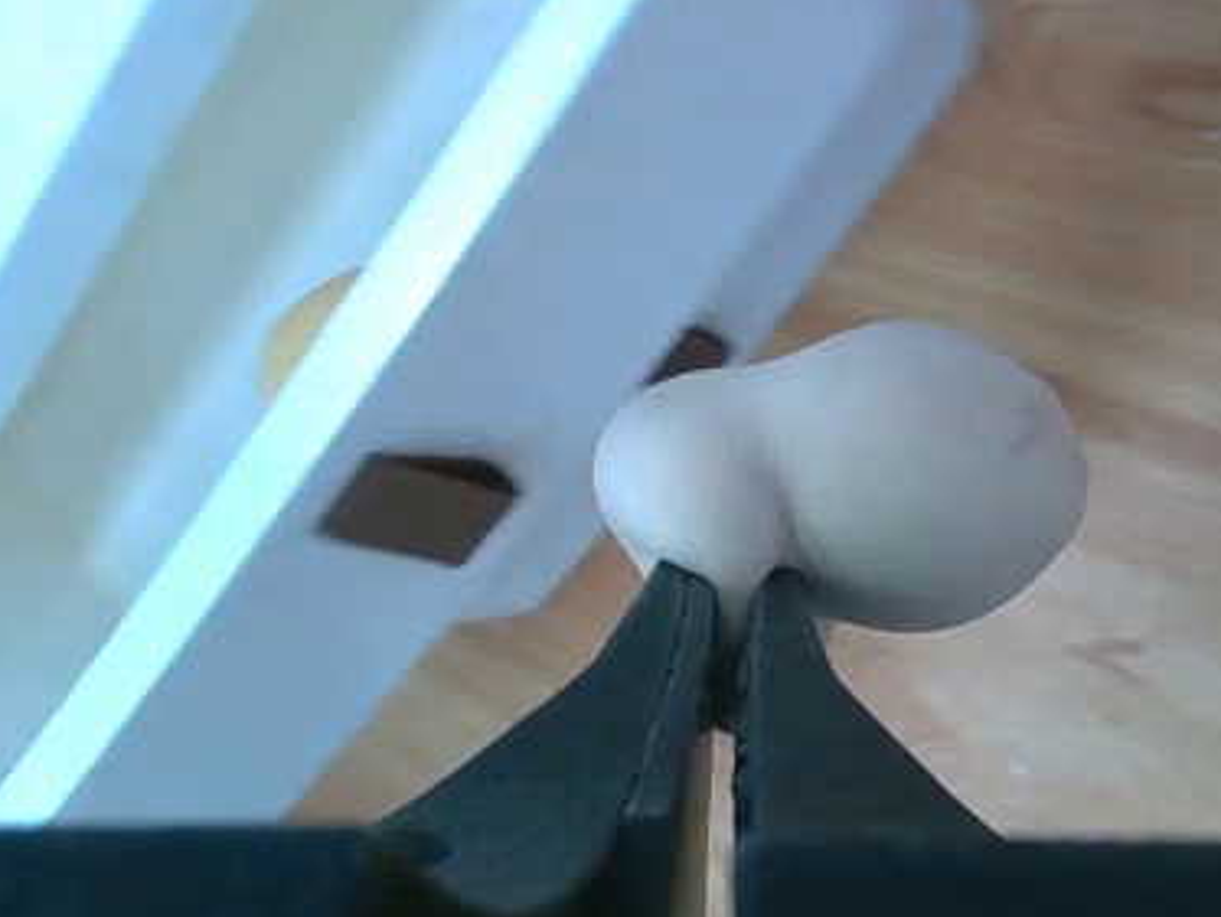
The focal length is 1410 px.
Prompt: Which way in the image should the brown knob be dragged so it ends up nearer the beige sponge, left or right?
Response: Right

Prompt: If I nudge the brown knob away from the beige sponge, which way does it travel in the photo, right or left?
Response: Left

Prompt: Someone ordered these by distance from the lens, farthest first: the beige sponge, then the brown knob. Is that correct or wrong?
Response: Wrong

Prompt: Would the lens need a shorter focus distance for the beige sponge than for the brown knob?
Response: Yes

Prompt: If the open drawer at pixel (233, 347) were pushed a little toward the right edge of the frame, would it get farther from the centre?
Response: No

